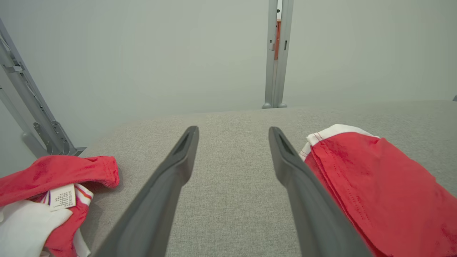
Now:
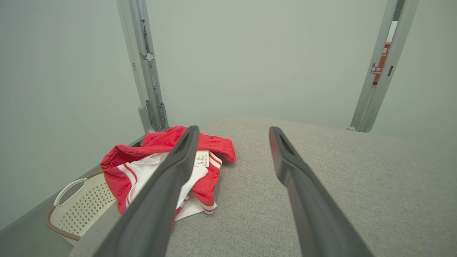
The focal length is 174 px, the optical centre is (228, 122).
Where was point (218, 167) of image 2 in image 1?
[87, 202]
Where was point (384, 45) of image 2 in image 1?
[276, 23]
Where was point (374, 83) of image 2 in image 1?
[275, 59]
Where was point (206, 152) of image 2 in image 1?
[71, 186]
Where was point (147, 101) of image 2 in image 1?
[36, 124]
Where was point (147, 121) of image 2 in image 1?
[42, 149]
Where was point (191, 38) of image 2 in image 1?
[69, 34]
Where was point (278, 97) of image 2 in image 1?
[193, 88]
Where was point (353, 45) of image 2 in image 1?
[248, 24]
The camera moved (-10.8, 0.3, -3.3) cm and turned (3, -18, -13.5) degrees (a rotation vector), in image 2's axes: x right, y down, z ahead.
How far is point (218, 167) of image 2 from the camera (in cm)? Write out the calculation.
In image 1: (87, 202)
Lens distortion: too large to triangulate
Estimated depth ≈ 28.6 cm
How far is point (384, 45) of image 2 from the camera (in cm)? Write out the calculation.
In image 1: (276, 23)
Lens distortion: too large to triangulate
Estimated depth ≈ 57.8 cm
